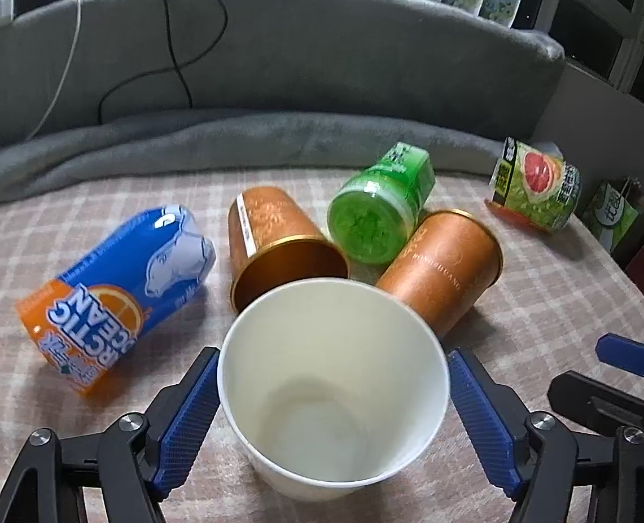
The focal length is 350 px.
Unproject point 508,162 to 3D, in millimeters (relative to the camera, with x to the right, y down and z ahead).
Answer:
(192, -102, 312)

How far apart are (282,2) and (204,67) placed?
0.334ft

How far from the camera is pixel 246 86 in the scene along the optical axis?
325 millimetres

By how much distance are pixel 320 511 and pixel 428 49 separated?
430mm

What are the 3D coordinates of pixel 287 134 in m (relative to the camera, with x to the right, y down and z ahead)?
(-0.036, -0.129, 0.337)

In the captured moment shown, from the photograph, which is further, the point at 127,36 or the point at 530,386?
the point at 127,36

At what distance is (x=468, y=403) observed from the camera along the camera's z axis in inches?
3.60

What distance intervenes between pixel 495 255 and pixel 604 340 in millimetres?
95

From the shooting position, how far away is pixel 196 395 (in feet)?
0.296

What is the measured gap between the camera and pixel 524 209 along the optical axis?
32.5 centimetres

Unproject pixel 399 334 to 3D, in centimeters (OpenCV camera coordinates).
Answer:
(2.9, 2.7, 12.5)

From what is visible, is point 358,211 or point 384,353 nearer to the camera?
point 384,353

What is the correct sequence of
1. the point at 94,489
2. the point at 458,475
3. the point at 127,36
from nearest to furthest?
the point at 94,489 → the point at 458,475 → the point at 127,36

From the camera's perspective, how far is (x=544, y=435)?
0.063m

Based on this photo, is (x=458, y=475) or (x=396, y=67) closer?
(x=458, y=475)

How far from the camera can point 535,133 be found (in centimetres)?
44.4

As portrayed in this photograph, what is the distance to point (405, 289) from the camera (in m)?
0.192

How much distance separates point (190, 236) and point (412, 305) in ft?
0.438

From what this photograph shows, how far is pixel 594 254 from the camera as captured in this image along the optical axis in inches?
13.04

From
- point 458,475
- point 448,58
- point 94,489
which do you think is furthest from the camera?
point 448,58

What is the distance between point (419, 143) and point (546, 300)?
0.217m

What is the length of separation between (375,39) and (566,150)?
412 millimetres

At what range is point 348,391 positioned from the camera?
0.155 m
